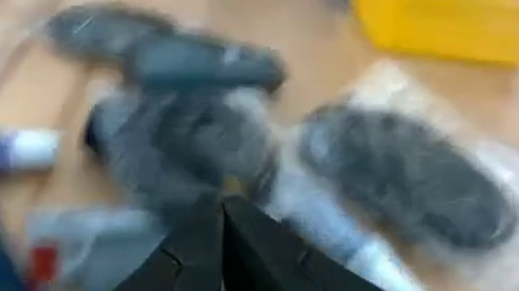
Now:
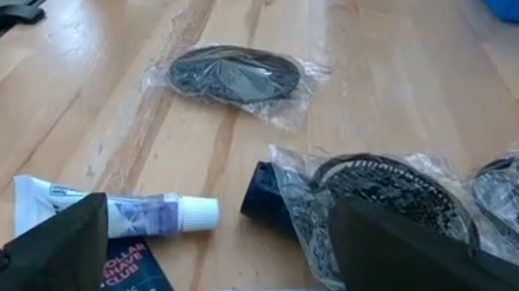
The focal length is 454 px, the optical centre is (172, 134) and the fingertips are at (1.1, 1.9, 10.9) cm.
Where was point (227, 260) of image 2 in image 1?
[64, 195]
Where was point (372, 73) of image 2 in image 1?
[235, 33]
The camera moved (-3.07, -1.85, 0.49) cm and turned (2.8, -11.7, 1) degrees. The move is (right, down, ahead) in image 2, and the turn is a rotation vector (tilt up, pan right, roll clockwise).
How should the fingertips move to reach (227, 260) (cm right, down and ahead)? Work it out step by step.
Match in image 1: (64, 195)
Lens distortion: small
Without the rotation = (64, 195) rotated by (-2.8, 11.7, -1) degrees = (159, 217)
Disparity in x = 159 - 227 = -68 px
Pixels from centre = 159 - 172 = -13 px
Depth = (focal length * move right - pixels from centre * move ahead) / disparity = (454 * (-3.07) - (-13) * 0.49) / (-68) = (-1393.78 - (-6.37)) / (-68) = -1387.41 / (-68) = 20.4 cm
Right of the camera = (x - centre x) * depth / focal length = (227 - 172) * 20.4 / 454 = 2.5 cm
Down from the camera = (y - centre y) * depth / focal length = (260 - 134) * 20.4 / 454 = 5.7 cm
Offset = (right, down, depth) - fingertips = (2.5, 5.7, 20.4) - (1.1, 1.9, 10.9) = (1.4, 3.8, 9.5) cm
Between the fingers? no
